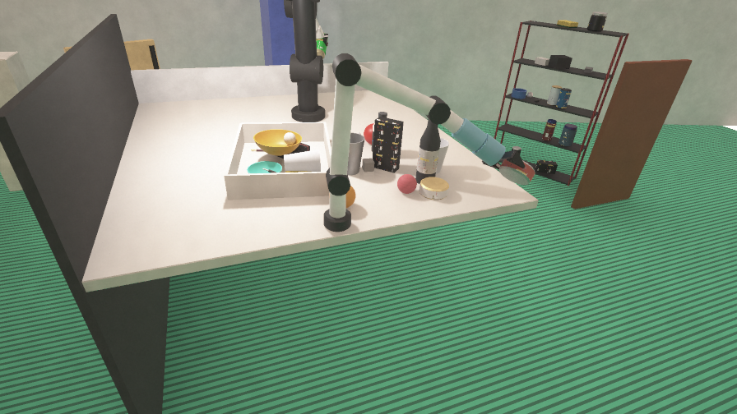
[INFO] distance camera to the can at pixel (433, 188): 115 cm
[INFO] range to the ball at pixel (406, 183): 115 cm
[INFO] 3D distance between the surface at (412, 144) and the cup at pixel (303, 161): 50 cm
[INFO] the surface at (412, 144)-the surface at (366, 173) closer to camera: The surface at (366, 173)
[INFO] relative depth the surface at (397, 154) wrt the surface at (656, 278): -71 cm
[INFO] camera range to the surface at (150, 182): 117 cm
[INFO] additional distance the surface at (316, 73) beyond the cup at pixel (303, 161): 38 cm
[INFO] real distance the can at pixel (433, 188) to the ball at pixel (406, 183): 8 cm
